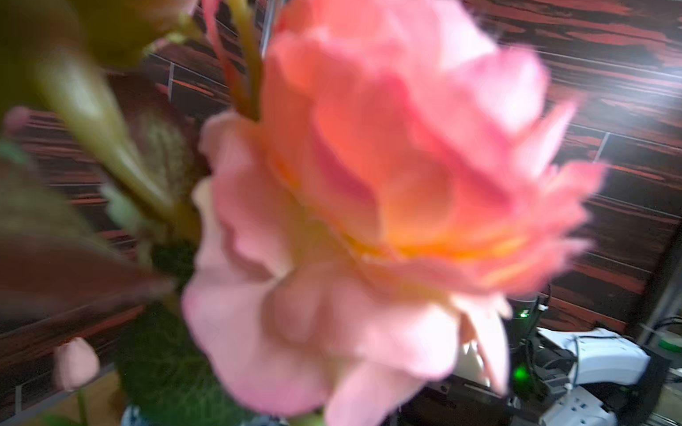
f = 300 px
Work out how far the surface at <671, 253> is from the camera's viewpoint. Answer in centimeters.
about 60.6 cm
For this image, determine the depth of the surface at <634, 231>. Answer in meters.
about 0.623 m
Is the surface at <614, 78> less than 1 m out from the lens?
yes
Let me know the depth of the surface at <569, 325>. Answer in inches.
about 26.5 in
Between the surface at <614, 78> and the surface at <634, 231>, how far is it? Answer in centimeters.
about 28.4 cm
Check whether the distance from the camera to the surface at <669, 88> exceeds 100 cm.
no
